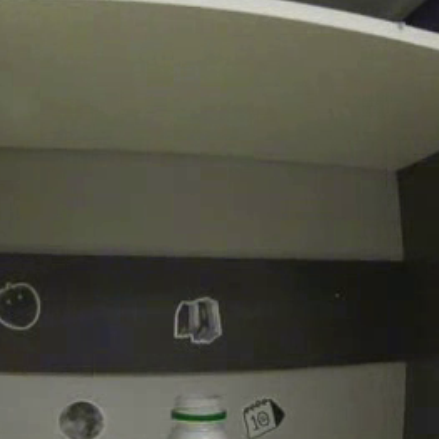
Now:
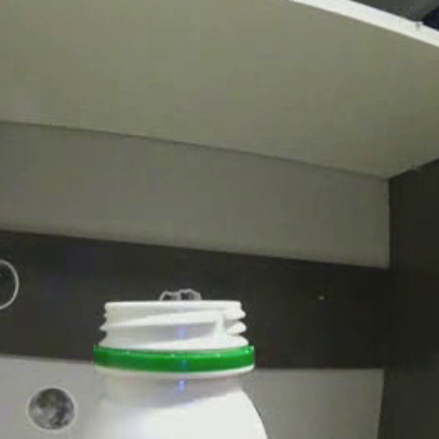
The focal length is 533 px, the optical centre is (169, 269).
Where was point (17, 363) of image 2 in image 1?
[44, 379]
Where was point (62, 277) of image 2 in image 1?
[82, 295]
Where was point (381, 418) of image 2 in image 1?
[406, 411]
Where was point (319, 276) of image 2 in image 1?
[334, 274]
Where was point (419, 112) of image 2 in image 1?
[417, 108]
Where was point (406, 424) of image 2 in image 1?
[431, 416]
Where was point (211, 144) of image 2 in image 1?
[216, 154]
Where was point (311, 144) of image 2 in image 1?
[313, 147]
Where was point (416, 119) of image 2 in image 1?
[412, 115]
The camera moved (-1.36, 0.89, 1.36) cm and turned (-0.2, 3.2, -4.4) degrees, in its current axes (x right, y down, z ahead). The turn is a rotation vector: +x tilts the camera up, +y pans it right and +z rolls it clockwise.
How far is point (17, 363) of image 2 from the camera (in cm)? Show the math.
Match in image 1: (44, 379)
Lens distortion: too large to triangulate
Depth: about 44.9 cm
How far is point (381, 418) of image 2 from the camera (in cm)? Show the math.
Match in image 1: (406, 411)
Lens distortion: too large to triangulate
Depth: about 52.6 cm
